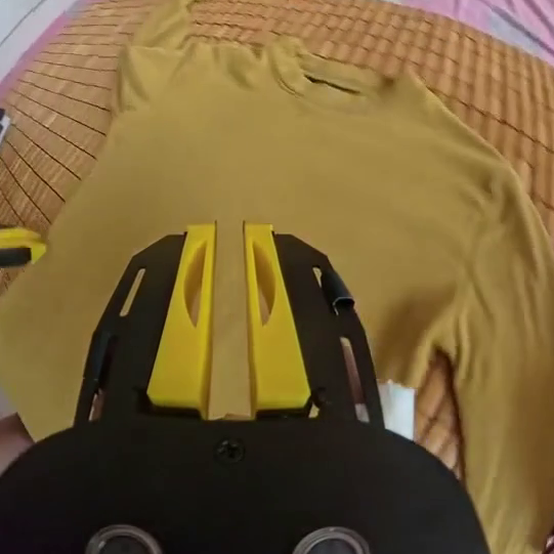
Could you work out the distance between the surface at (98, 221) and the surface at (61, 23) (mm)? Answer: roughly 964 mm
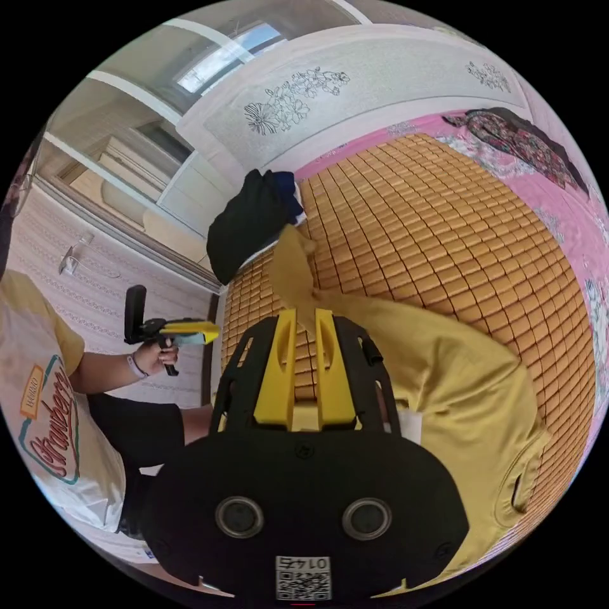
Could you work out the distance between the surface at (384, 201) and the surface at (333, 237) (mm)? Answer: roughly 155 mm
